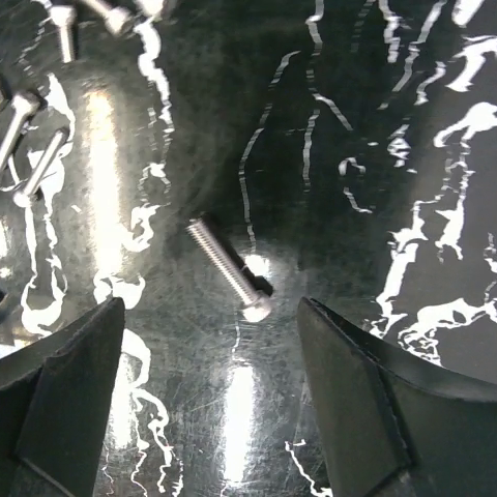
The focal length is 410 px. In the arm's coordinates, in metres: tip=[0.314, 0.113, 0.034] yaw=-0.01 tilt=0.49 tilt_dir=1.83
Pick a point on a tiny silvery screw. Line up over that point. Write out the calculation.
Tiny silvery screw: at (257, 302)
Where the gripper would land: (218, 274)
Gap right in the image ~ 0.017 m
Gap up in the image ~ -0.008 m
Image right, in the arm's axes = (cos(yaw), sin(yaw)) = (cos(-0.01), sin(-0.01)) = (1.000, -0.010)
Image up, in the arm's axes = (-sin(yaw), cos(yaw)) = (0.010, 1.000)
Move = gap right * image right + gap up * image up = 0.017 * (1.000, -0.010) + (-0.008) * (0.010, 1.000) = (0.017, -0.008) m
New position = tip + move = (0.314, 0.113) + (0.017, -0.008) = (0.331, 0.105) m
Length of the move = sqrt(0.017**2 + (-0.008)**2) = 0.019 m
Lined up before the move (within 0.02 m)? 0.019 < 0.02, so yes
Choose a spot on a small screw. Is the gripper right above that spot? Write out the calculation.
Small screw: at (25, 103)
Where the gripper would land: (218, 274)
Gap right in the image ~ -0.071 m
Gap up in the image ~ 0.069 m
Image right, in the arm's axes = (cos(yaw), sin(yaw)) = (cos(-0.01), sin(-0.01)) = (1.000, -0.010)
Image up, in the arm's axes = (-sin(yaw), cos(yaw)) = (0.010, 1.000)
Move = gap right * image right + gap up * image up = -0.071 * (1.000, -0.010) + 0.069 * (0.010, 1.000) = (-0.070, 0.070) m
New position = tip + move = (0.314, 0.113) + (-0.070, 0.070) = (0.244, 0.183) m
Length of the move = sqrt((-0.070)**2 + 0.070**2) = 0.099 m
Lined up (within 0.02 m)? 0.099 >= 0.02, so no
